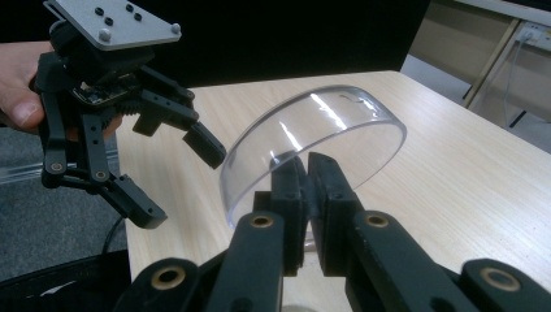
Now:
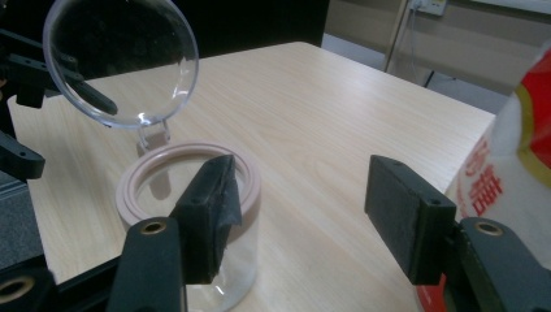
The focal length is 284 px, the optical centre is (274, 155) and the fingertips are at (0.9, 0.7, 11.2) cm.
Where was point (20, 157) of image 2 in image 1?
[147, 214]
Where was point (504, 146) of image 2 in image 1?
out of view
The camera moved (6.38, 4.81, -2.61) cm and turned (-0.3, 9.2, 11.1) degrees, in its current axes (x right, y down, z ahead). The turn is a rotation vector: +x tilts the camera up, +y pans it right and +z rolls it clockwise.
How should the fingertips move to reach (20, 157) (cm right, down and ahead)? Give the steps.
In image 1: (147, 214)
Lens distortion: small
With the camera's turn undone = (147, 214) rotated by (0.3, -9.2, -11.1) degrees = (103, 248)
Parallax in y = 248 - 157 = 91 px
Pixels from centre = 248 - 155 = 93 px
Depth = (focal length · move down - pixels from centre · move ahead) / parallax = (284 · 4.81 - 93 · (-2.61)) / 91 = (1366.04 - (-242.73)) / 91 = 1608.77 / 91 = 17.7 cm
Right of the camera ≈ -16.1 cm
Down from the camera ≈ 0.1 cm
From the fingertips = (right, down, depth) - fingertips = (-16.1, 0.1, 17.7) - (0.9, 0.7, 11.2) = (-17.0, -0.6, 6.5) cm
Is that point where the fingertips would close? no
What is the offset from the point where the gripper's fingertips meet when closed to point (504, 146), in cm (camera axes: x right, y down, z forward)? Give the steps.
In image 1: out of view, so can't triangulate
Depth by eye ≈ 14.4 cm
Right of the camera = (x - centre x) · depth / focal length = (504 - 274) · 14.4 / 284 = 11.7 cm
Down from the camera = (y - centre y) · depth / focal length = (146 - 155) · 14.4 / 284 = -0.5 cm
From the fingertips = (right, down, depth) - fingertips = (11.7, -0.5, 14.4) - (0.9, 0.7, 11.2) = (10.8, -1.2, 3.2) cm
Is that point where the fingertips would close? no
